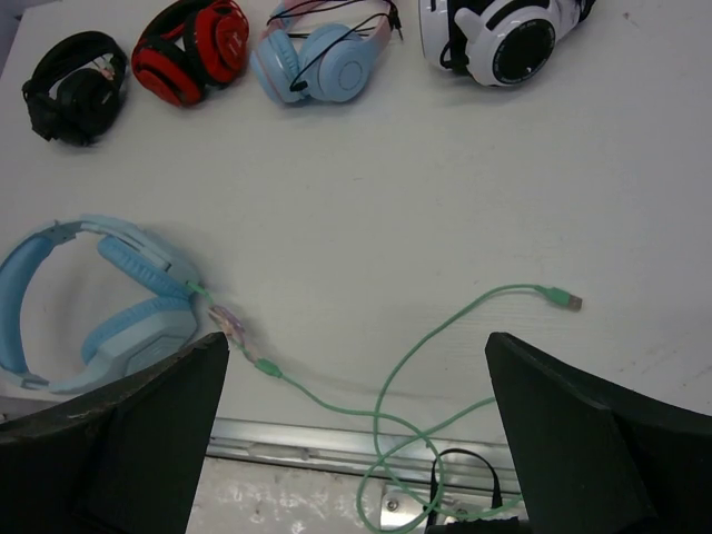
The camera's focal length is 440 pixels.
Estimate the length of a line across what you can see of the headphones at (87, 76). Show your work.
Actual size ≈ 18.3 cm
Endpoints: (43, 138), (113, 40)
Size in pixels = sqrt((113 - 43)^2 + (138 - 40)^2) = 120 px
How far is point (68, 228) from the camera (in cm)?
50.3
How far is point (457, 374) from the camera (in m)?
0.408
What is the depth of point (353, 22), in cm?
57.0
